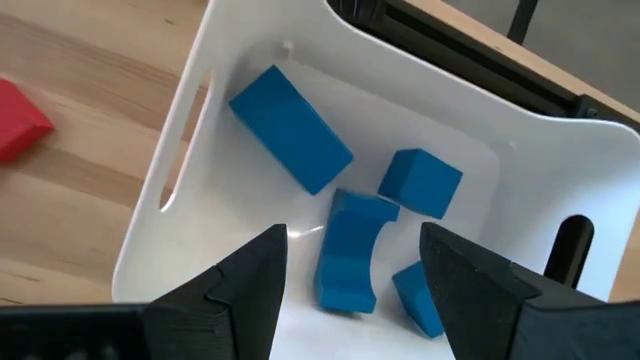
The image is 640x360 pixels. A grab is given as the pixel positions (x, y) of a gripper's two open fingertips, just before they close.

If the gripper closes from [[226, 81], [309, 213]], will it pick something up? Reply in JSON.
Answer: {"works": false, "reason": "blocked"}

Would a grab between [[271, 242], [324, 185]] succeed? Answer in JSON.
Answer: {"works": false, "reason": "finger_hits_object"}

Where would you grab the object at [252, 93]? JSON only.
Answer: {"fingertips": [[276, 197], [348, 125]]}

